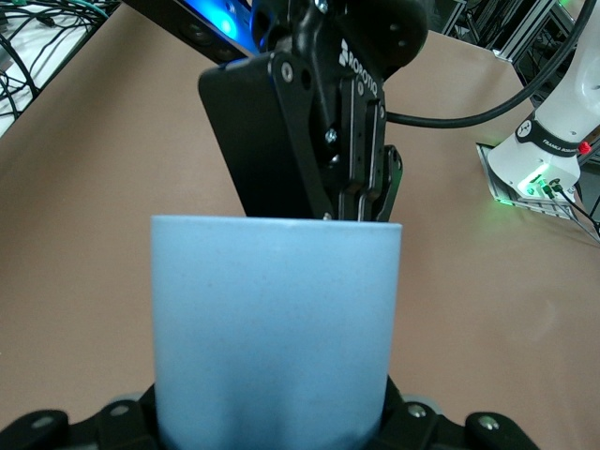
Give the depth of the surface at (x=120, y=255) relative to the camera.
0.510 m.

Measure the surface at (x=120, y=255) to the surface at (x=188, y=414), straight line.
0.473 m.

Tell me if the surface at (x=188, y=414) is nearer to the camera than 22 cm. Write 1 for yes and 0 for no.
1

